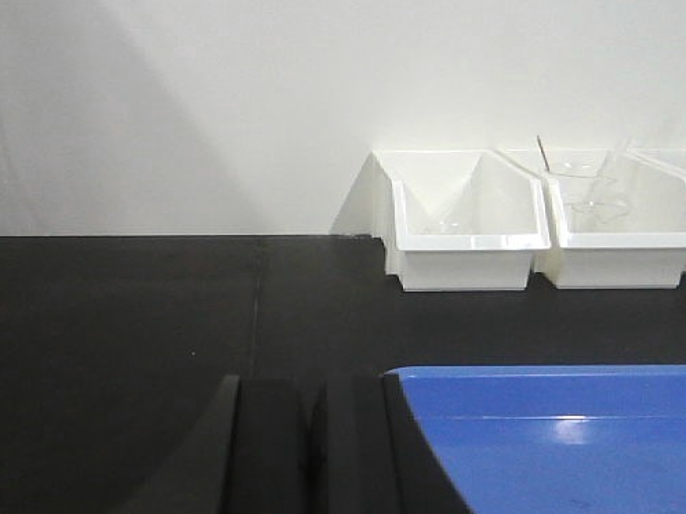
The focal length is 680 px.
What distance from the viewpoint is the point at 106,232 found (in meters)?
0.84

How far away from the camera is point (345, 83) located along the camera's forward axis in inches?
32.55

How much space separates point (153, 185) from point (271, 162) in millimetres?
148

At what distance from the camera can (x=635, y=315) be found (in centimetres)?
66.0

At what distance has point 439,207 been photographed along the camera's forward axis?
88.0 cm

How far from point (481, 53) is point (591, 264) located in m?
0.29

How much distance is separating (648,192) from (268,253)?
0.43 meters

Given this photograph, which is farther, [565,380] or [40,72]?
[40,72]

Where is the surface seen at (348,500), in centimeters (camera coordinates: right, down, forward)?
(0.1, 2.9, 8.2)

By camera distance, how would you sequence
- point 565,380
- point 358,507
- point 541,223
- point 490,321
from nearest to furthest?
point 358,507 → point 565,380 → point 490,321 → point 541,223

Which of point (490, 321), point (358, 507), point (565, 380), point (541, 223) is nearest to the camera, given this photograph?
point (358, 507)

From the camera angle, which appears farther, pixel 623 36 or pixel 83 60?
pixel 623 36

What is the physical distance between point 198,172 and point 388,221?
256mm

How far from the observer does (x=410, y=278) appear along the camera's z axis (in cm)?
70.0

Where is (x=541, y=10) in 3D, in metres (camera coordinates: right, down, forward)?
(0.237, -0.295, 0.828)

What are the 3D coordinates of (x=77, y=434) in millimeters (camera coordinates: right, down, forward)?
(-177, 118, 451)

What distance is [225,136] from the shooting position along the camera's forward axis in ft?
2.71

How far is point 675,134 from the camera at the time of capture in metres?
0.91

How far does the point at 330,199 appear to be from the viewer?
2.863 feet

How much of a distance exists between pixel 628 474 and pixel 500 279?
0.992 feet

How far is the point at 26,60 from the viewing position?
0.77 meters

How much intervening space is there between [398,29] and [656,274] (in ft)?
1.30

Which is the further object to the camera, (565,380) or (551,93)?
(551,93)
